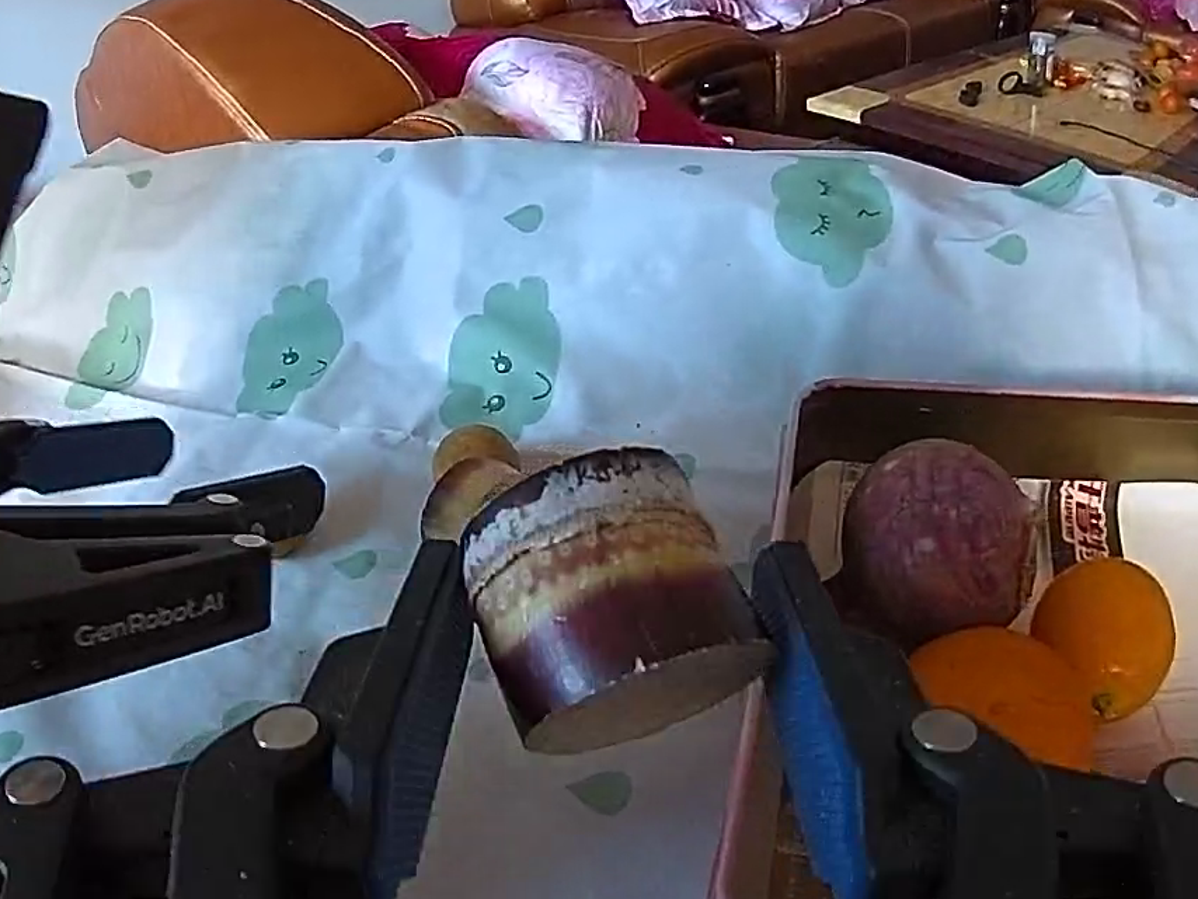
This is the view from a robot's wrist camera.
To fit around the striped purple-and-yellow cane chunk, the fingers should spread 32 mm.
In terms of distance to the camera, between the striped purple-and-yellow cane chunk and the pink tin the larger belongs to the pink tin.
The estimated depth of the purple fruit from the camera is 170 mm.
